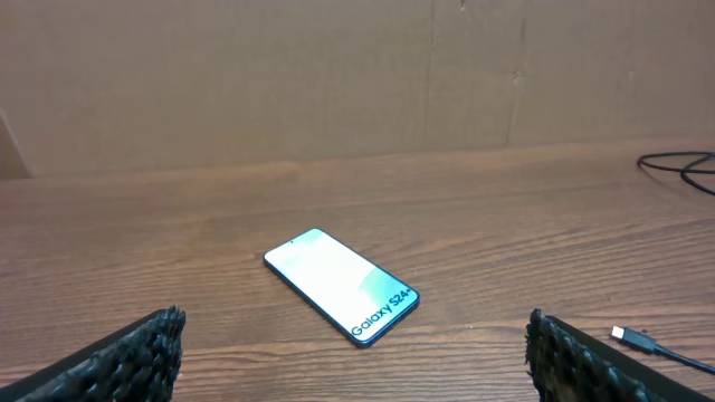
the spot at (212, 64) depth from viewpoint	0.55 m
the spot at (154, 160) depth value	0.61 m
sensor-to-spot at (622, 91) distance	0.61 m
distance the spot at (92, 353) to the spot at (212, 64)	0.56 m
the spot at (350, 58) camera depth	0.56 m
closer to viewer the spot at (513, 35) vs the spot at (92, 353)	the spot at (92, 353)
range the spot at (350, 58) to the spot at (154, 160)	0.37 m
